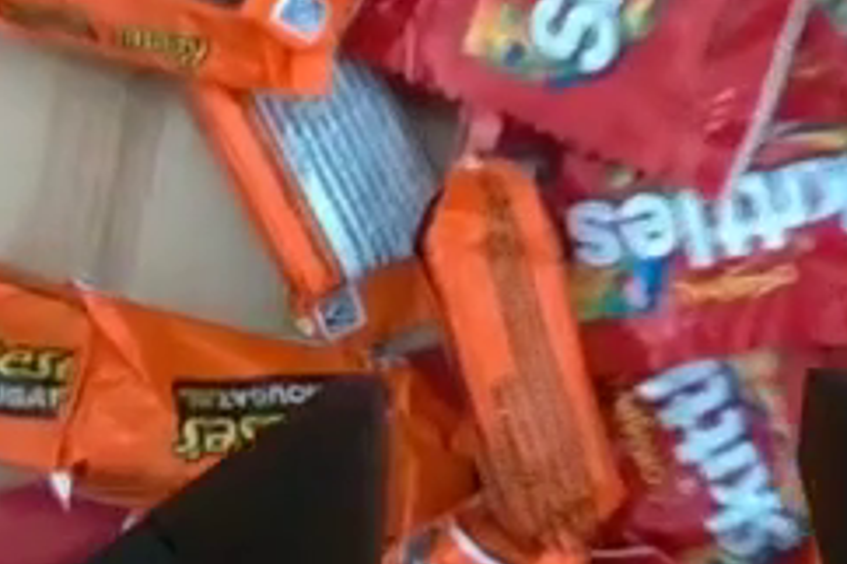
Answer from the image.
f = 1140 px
Prompt: Could a parallel gripper set to 2 inches close around the orange wrapper? Write 1 for yes and 0 for no.
Response: 1

